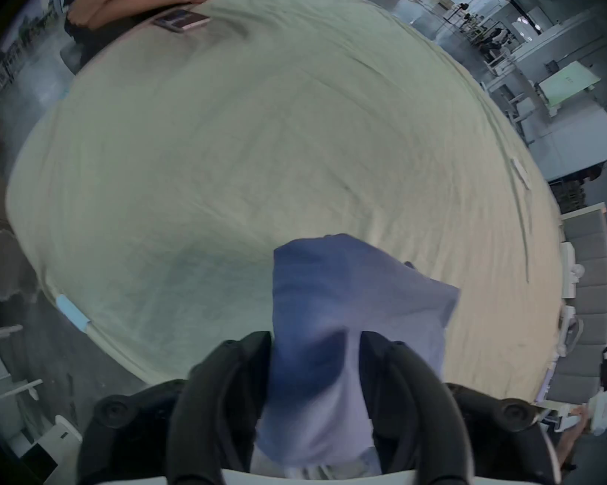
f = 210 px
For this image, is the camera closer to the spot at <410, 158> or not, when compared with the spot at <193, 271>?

nope

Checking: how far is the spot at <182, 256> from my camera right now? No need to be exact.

approximately 7 in

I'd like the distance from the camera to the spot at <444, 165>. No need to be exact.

approximately 12 in

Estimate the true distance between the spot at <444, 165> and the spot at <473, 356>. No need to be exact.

approximately 13 in

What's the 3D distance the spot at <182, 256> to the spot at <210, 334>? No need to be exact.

approximately 3 in

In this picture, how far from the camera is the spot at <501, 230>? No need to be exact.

approximately 13 in

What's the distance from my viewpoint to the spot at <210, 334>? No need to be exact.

approximately 7 in

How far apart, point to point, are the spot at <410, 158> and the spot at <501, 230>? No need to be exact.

approximately 11 in

